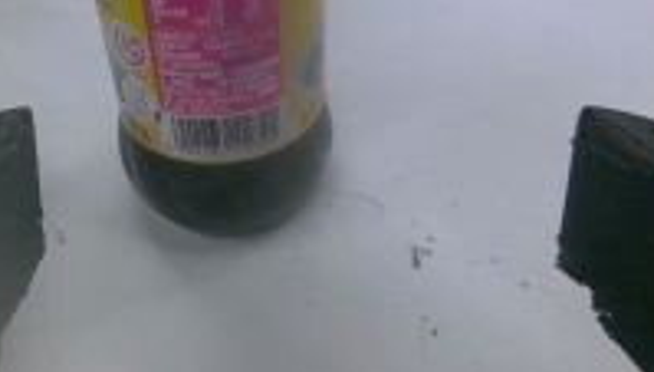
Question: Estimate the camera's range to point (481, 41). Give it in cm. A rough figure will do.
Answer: Around 30 cm.

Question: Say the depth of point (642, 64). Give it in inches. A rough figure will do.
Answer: Approximately 11 in.

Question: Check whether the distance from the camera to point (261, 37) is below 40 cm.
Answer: yes

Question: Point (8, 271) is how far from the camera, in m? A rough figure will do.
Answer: Looks like 0.08 m.

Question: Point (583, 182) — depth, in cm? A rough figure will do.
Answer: That's 10 cm.

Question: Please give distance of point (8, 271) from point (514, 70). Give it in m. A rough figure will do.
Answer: 0.24 m

